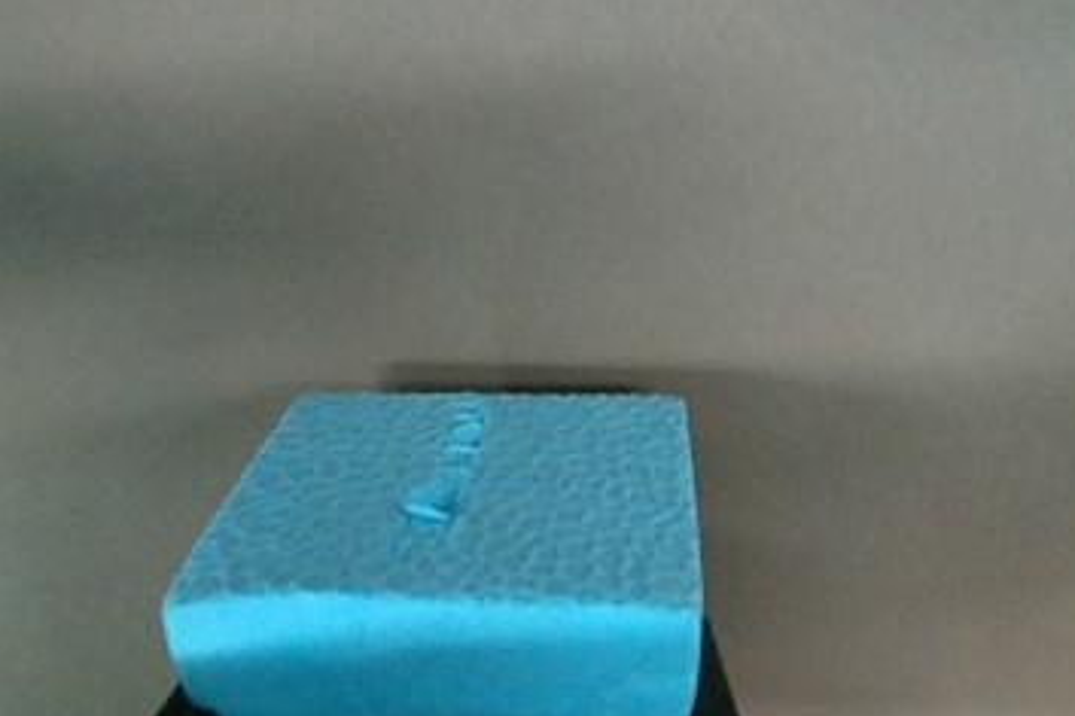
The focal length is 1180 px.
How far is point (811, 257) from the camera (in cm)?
18.1
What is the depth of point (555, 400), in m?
0.17
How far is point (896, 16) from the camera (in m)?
0.17
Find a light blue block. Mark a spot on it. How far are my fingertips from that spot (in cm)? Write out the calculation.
Where the fingertips would meet: pixel (461, 668), depth ≈ 16.4 cm
Light blue block: pixel (433, 613), depth ≈ 11.9 cm
Ahead = object depth - fingertip depth = 11.9 - 16.4 = -4.5 cm
Right of the fingertips ≈ 0.0 cm
Down from the fingertips ≈ -2.2 cm
Straight-line distance = sqrt(ahead^2 + right^2 + down^2) = sqrt((-4.5)^2 + 0.0^2 + (-2.2)^2) = 5.0 cm
